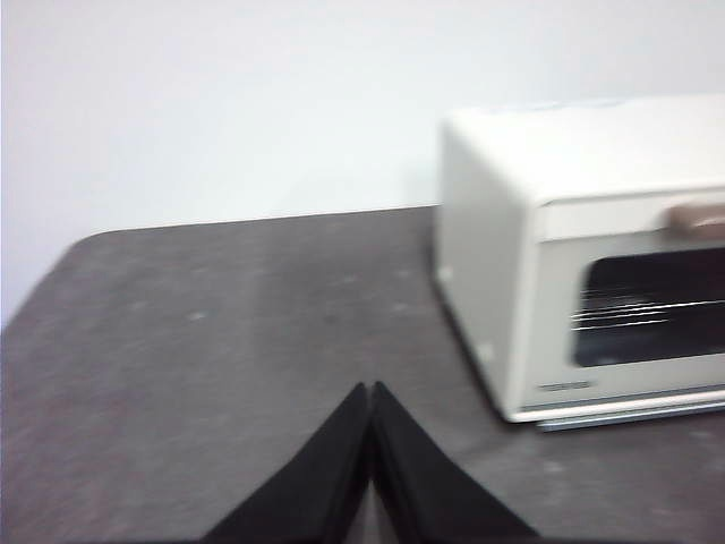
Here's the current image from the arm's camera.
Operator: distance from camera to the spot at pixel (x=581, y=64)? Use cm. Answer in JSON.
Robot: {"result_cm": 70.8}
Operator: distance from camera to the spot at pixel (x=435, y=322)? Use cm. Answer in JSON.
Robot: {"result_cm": 53.2}
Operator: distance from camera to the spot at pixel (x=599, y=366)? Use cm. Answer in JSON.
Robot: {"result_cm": 36.1}
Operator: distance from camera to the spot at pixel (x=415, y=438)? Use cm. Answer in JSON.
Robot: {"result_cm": 9.1}
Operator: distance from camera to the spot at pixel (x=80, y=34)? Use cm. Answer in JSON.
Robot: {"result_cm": 61.9}
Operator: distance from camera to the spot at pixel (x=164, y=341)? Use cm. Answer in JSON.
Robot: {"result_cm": 51.6}
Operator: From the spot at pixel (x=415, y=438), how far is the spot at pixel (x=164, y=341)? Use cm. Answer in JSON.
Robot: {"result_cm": 47.7}
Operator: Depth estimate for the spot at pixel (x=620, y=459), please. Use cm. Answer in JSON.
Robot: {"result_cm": 37.7}
